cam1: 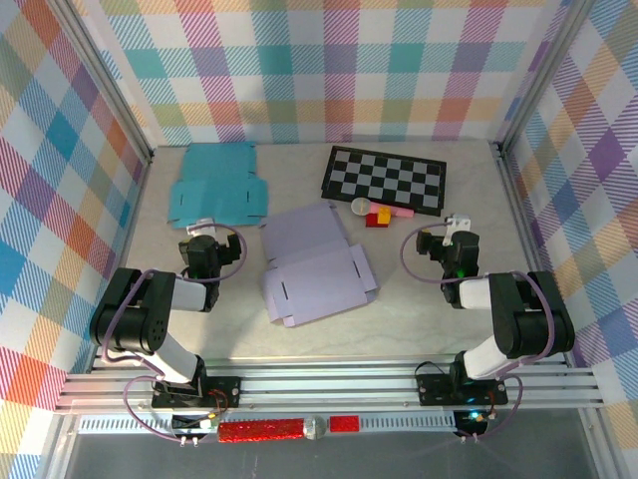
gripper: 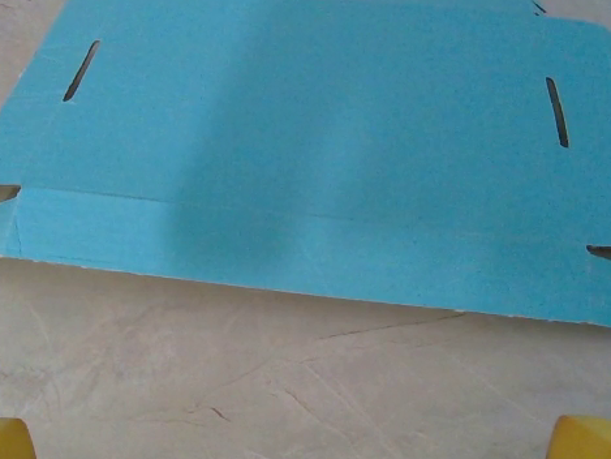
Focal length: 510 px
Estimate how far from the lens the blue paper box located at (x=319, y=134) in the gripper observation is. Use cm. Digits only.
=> 19.6
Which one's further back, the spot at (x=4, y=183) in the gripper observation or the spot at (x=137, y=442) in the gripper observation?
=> spot at (x=4, y=183) in the gripper observation
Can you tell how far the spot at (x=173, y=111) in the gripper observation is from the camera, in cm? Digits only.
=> 20.2
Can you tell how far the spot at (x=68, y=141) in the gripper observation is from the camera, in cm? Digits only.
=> 19.1
